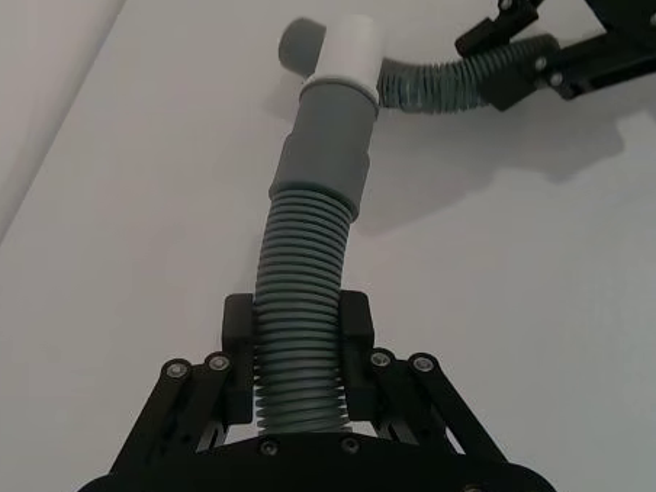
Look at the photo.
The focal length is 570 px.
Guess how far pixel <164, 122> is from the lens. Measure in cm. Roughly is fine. I'd say 36 cm.
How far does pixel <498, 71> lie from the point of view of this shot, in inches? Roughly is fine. Roughly 10 in.
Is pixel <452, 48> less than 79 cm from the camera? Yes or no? Yes
